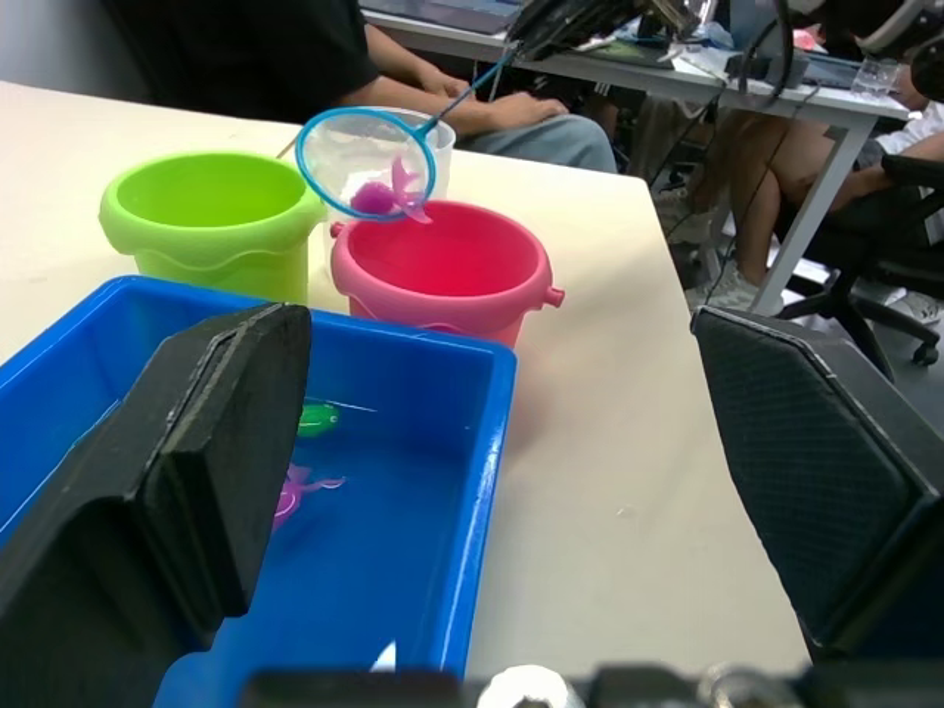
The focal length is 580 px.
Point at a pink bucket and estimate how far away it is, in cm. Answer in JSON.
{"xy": [469, 272], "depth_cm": 35.3}
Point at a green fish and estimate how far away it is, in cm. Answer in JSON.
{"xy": [319, 416], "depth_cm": 28.3}
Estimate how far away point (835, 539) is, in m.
0.064
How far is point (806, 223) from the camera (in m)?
1.252
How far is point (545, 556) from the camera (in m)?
0.266
